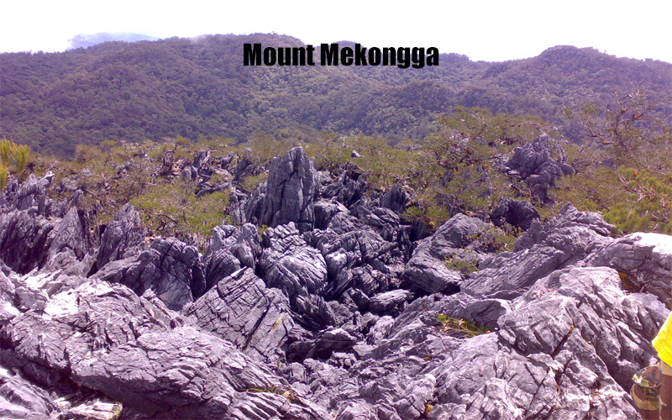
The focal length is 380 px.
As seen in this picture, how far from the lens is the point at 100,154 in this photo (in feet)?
139

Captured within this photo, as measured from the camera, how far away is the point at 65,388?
733cm

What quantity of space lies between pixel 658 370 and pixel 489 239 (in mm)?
14085

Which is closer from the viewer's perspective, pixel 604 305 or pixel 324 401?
pixel 604 305

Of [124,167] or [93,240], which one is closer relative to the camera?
[93,240]

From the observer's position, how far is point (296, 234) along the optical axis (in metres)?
19.7

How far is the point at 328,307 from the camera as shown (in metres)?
15.7

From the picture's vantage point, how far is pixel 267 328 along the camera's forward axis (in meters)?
13.8

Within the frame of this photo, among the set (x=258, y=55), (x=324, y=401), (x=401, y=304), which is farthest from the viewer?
(x=258, y=55)

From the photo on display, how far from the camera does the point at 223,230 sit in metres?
19.6

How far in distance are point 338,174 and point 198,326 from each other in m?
20.3

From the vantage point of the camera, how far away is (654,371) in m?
4.62

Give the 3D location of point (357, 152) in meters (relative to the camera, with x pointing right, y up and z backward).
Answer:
(1.99, 5.35, -35.09)

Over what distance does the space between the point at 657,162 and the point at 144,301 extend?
23.9 meters

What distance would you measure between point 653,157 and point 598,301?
18978 mm

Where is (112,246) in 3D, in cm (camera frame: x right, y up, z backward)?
(-1234, -202, -2088)

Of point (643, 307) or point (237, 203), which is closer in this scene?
point (643, 307)

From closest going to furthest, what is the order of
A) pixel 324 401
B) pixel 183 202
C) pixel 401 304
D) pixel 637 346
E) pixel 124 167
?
pixel 637 346 → pixel 324 401 → pixel 401 304 → pixel 183 202 → pixel 124 167

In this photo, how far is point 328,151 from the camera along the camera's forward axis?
113ft

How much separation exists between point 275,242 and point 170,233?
9232 millimetres

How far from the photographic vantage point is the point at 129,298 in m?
10.2

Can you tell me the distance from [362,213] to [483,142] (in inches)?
602

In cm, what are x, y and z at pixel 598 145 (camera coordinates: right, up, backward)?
(3205, 785, -4606)
